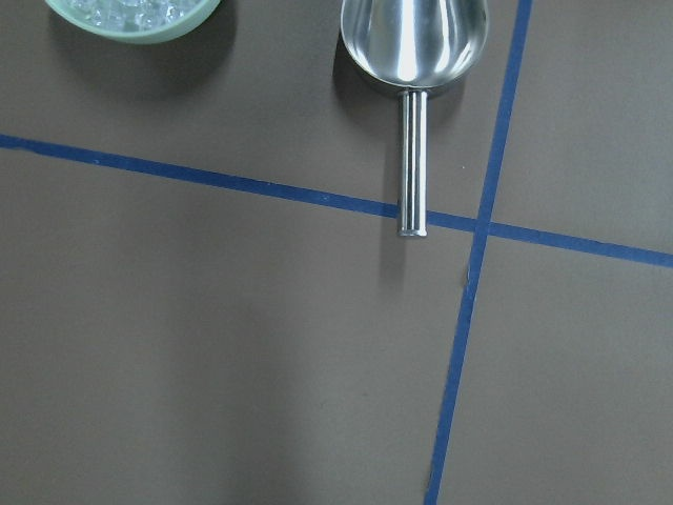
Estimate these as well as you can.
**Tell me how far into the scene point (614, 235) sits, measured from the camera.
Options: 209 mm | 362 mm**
362 mm

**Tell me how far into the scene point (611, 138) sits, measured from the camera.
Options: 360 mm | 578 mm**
360 mm

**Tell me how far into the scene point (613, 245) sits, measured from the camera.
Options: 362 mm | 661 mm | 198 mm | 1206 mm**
362 mm

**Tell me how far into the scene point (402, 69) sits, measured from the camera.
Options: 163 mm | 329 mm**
329 mm

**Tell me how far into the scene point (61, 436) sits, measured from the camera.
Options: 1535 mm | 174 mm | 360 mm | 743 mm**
360 mm

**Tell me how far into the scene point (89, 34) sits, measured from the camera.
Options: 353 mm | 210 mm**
353 mm

